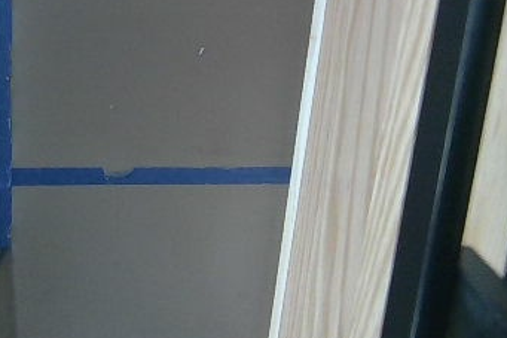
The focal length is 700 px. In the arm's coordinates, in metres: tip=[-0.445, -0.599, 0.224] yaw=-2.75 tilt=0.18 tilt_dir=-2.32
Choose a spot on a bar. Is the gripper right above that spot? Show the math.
Bar: at (440, 188)
Where the gripper would land: (131, 114)
Error right in the picture ≈ 0.034 m
Error up in the picture ≈ 0.026 m (measured parallel to the ground, though from here the point appears below the landing spot)
Picture right, in the arm's axes = (cos(yaw), sin(yaw)) = (cos(-2.75), sin(-2.75)) = (-0.924, -0.382)
Picture up, in the arm's axes = (-sin(yaw), cos(yaw)) = (0.382, -0.924)
Move = error right * picture right + error up * picture up = 0.034 * (-0.924, -0.382) + 0.026 * (0.382, -0.924) = (-0.021, -0.037) m
Goal = tip + move = (-0.445, -0.599) + (-0.021, -0.037) = (-0.466, -0.636) m
Distance to move = sqrt((-0.021)^2 + (-0.037)^2) = 0.043 m
Lined up (within 0.02 m)? 0.043 >= 0.02, so no
